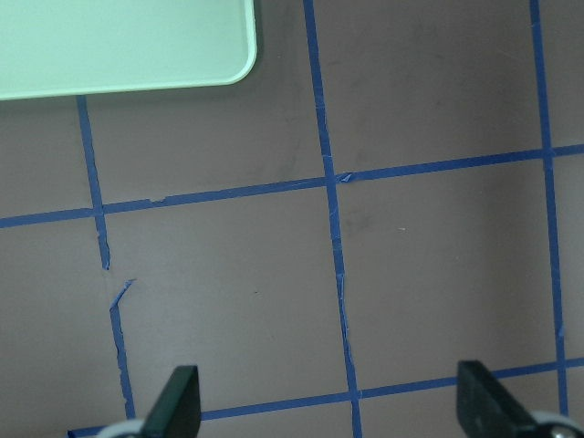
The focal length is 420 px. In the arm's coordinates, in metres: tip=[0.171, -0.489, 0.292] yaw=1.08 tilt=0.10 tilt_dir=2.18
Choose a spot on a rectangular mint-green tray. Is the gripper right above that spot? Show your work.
Rectangular mint-green tray: pixel (64, 47)
Where the gripper would land: (295, 270)
Offset right in the image ≈ -0.227 m
Offset up in the image ≈ 0.232 m
Image right, in the arm's axes = (cos(yaw), sin(yaw)) = (cos(1.08), sin(1.08)) = (0.471, 0.882)
Image up, in the arm's axes = (-sin(yaw), cos(yaw)) = (-0.882, 0.471)
Move = offset right × image right + offset up × image up = -0.227 × (0.471, 0.882) + 0.232 × (-0.882, 0.471) = (-0.312, -0.091) m
Goal = tip + move = (0.171, -0.489) + (-0.312, -0.091) = (-0.141, -0.580) m
Length of the move = √((-0.312)² + (-0.091)²) = 0.325 m
Lined up (within 0.02 m)? 0.325 ≥ 0.02, so no
